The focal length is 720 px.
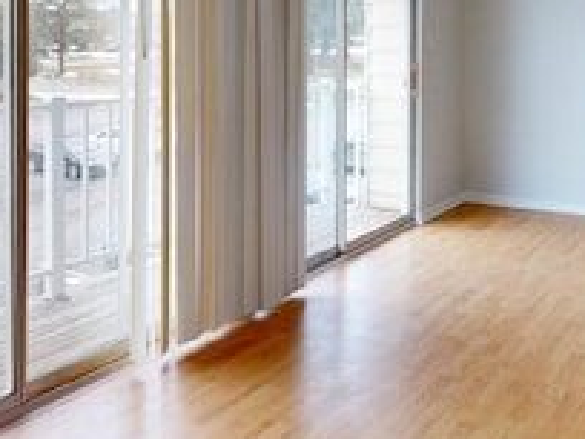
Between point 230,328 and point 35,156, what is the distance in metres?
1.19

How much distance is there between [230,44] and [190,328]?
1.24 meters

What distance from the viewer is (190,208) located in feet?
10.3

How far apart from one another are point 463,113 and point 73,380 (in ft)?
13.2

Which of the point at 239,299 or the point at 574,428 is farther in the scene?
the point at 239,299

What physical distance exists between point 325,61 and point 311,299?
1.46 metres

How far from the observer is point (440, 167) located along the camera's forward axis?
5.66 m

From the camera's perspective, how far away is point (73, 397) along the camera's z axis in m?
2.85

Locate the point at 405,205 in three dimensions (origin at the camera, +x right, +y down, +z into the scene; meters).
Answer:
(0.90, -0.13, 5.45)

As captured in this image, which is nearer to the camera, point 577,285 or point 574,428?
point 574,428

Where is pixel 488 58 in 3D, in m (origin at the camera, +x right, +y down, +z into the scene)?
(1.66, -1.34, 5.71)

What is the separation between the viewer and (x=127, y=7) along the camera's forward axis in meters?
2.96

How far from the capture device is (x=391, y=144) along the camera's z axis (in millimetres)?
5477

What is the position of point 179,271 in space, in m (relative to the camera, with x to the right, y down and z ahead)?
(-0.44, 0.19, 3.13)

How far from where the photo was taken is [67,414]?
272cm

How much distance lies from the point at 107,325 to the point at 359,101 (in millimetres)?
2740

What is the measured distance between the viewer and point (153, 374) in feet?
9.89

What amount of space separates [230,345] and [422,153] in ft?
8.74

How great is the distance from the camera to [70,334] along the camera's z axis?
11.0 ft

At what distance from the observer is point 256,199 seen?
3510 mm
